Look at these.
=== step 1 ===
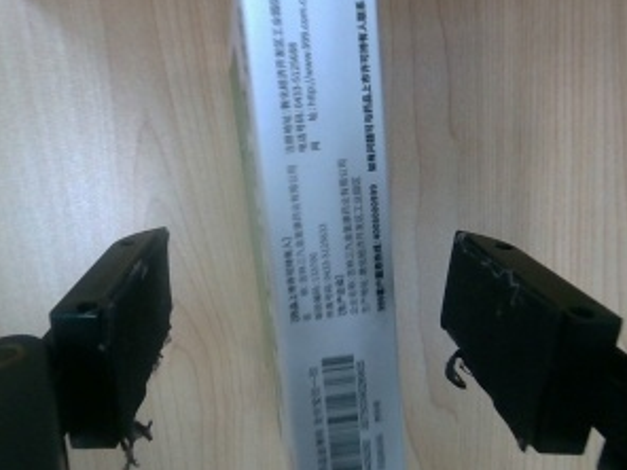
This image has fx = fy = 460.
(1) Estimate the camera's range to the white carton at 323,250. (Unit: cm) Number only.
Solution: 10.4
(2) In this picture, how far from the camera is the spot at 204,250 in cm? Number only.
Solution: 19.0
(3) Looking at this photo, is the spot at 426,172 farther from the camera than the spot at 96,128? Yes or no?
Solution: yes
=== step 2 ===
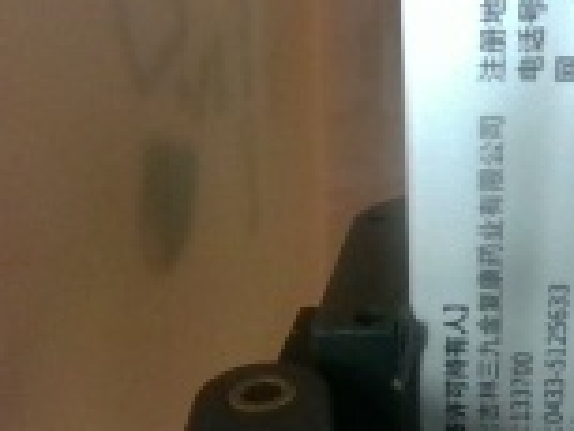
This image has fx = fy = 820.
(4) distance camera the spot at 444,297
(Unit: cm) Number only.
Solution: 6.9
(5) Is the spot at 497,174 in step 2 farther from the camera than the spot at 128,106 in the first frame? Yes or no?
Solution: no
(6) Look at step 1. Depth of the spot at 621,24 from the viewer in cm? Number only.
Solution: 20.3
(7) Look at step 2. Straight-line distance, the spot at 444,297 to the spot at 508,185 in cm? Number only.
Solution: 1.2
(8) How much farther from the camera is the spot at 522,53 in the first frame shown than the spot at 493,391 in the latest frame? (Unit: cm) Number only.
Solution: 12.7
